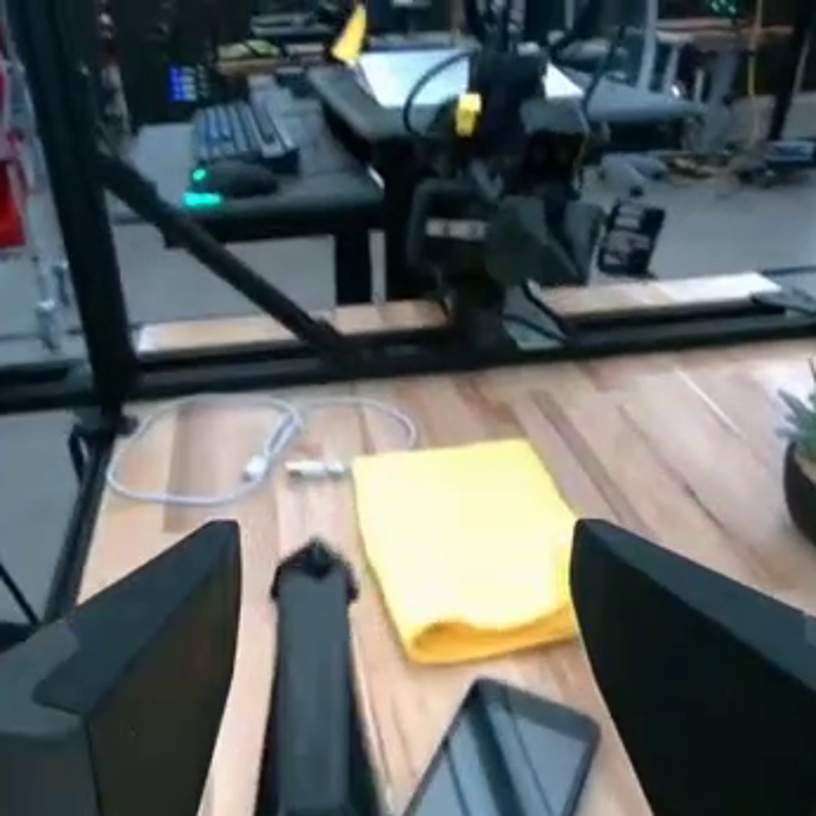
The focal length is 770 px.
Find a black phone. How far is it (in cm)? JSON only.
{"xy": [496, 798], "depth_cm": 38.7}
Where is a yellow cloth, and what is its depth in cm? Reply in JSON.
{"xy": [465, 515], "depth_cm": 55.6}
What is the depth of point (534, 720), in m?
0.424
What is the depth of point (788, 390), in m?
0.721
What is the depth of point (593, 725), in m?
0.419
